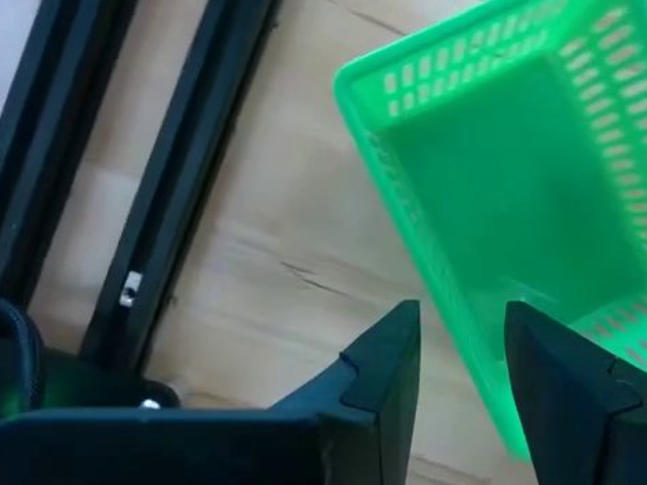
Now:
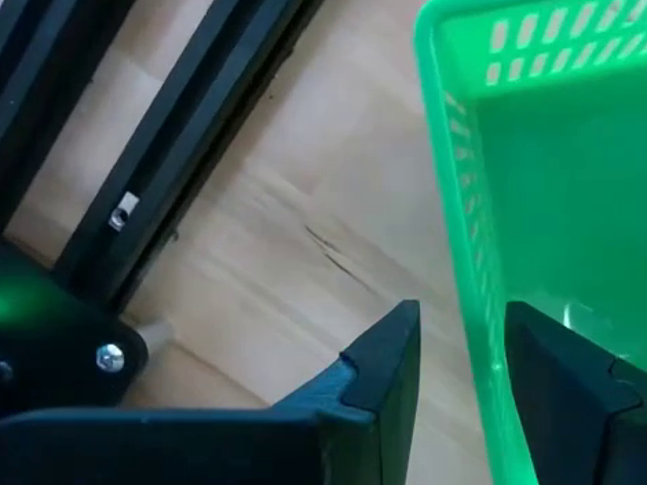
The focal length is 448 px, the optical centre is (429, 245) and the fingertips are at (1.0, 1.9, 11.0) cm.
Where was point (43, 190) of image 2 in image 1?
[46, 300]
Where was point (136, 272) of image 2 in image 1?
[150, 338]
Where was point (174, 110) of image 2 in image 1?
[155, 196]
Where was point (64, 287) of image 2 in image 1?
[92, 367]
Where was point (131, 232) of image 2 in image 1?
[141, 303]
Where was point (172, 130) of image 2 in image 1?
[157, 212]
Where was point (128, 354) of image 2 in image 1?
[164, 404]
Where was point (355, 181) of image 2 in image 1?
[311, 214]
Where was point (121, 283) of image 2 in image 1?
[140, 351]
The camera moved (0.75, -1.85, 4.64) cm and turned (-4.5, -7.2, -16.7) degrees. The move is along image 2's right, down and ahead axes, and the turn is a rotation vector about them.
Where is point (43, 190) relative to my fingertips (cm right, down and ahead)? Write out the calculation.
Same point in image 1: (46, 300)
Lens distortion: small
Without the rotation = (46, 300) rotated by (4.5, 7.2, 16.7) degrees = (138, 167)
Disparity in x = 138 - 43 = 95 px
Pixels from centre = 138 - 429 = -291 px
Depth = (focal length × move right - pixels from centre × move ahead) / disparity = (448 × 0.75 - (-291) × 4.64) / 95 = (336 - (-1350.24)) / 95 = 1686.24 / 95 = 17.7 cm
Right of the camera ≈ -15.5 cm
Down from the camera ≈ -2.2 cm
From the fingertips = (right, down, depth) - fingertips = (-15.5, -2.2, 17.7) - (1.0, 1.9, 11.0) = (-16.5, -4.1, 6.7) cm
Between the fingers? no
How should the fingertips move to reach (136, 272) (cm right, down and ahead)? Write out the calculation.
Same point in image 1: (150, 338)
Lens distortion: small
Without the rotation = (150, 338) rotated by (4.5, 7.2, 16.7) degrees = (215, 228)
Disparity in x = 215 - 136 = 79 px
Pixels from centre = 215 - 429 = -214 px
Depth = (focal length × move right - pixels from centre × move ahead) / disparity = (448 × 0.75 - (-214) × 4.64) / 79 = (336 - (-992.96)) / 79 = 1328.96 / 79 = 16.8 cm
Right of the camera = (x - centre x) × depth / focal length = (136 - 429) × 16.8 / 448 = -11.0 cm
Down from the camera = (y - centre y) × depth / focal length = (272 - 245) × 16.8 / 448 = 1.0 cm
From the fingertips = (right, down, depth) - fingertips = (-11.0, 1.0, 16.8) - (1.0, 1.9, 11.0) = (-12.0, -0.9, 5.8) cm
Between the fingers? no
